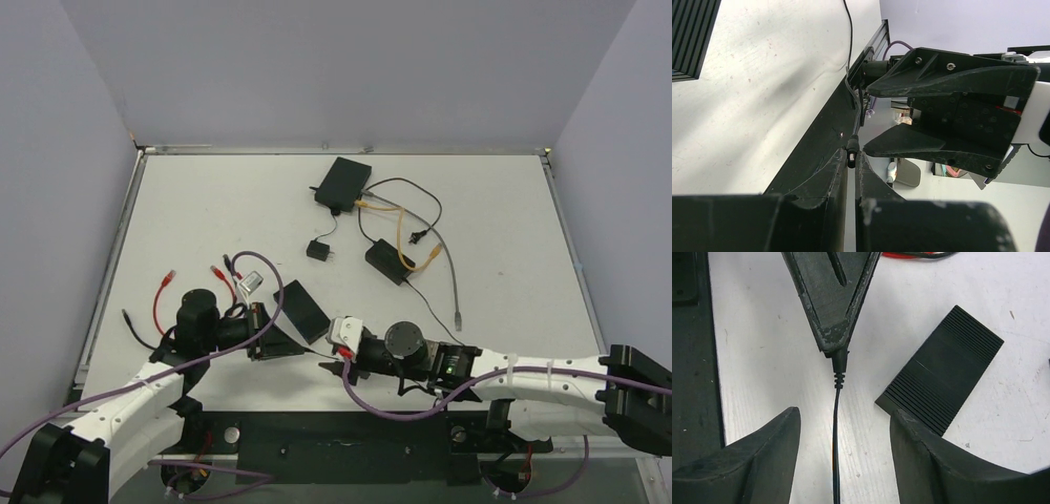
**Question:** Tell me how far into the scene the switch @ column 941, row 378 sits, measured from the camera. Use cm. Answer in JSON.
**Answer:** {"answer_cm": 27.9}

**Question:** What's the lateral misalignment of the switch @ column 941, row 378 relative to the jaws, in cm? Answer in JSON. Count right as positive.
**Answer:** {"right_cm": 9.0}

